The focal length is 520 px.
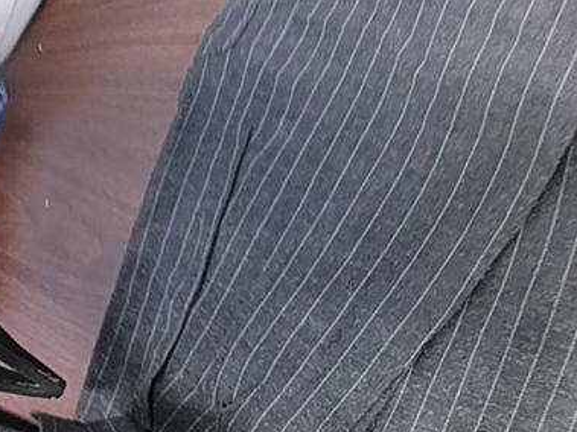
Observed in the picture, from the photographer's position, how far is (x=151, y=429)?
9.66 inches

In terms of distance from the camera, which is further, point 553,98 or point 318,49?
point 318,49

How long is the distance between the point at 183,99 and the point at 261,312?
122 millimetres

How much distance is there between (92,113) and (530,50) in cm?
27.3

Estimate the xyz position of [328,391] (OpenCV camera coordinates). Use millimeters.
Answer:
(16, 72, 203)

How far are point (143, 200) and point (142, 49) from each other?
11.1 centimetres

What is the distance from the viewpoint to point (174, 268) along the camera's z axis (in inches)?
10.31

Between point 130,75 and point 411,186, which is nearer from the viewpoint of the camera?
point 411,186

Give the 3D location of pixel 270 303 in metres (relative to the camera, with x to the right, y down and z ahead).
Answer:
(-0.008, 0.038, 0.224)

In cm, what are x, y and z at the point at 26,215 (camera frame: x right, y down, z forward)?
(-19.3, 0.1, 34.8)

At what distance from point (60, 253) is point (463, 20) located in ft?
0.91

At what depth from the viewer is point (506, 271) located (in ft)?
0.60

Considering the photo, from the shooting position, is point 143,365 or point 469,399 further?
point 143,365

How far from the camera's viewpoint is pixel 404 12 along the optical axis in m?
0.22

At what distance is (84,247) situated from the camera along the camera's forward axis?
0.31 metres

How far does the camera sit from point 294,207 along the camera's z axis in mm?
229

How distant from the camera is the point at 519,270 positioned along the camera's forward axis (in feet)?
0.59

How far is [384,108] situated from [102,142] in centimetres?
19.2

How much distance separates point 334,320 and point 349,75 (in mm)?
108

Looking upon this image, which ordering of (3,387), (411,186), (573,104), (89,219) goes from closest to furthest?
(573,104)
(411,186)
(3,387)
(89,219)

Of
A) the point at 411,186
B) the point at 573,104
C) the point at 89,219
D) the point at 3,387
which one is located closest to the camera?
the point at 573,104

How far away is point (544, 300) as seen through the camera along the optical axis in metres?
0.18

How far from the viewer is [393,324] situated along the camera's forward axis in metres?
0.20
